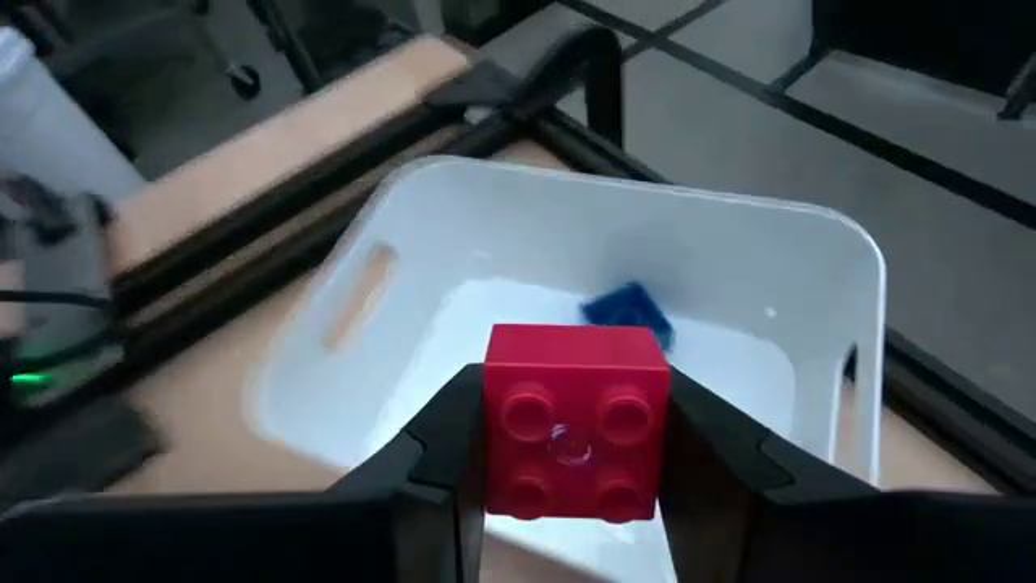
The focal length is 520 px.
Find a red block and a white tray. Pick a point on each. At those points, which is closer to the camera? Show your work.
Red block: pixel (577, 378), depth: about 8.3 cm
White tray: pixel (497, 242), depth: about 27.1 cm
Comparison: 8.3 < 27.1
Closer: red block
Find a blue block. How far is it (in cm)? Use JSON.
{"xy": [624, 308], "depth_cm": 24.5}
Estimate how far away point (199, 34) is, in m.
1.96
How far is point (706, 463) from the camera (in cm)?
7.3
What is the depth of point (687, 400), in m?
0.08
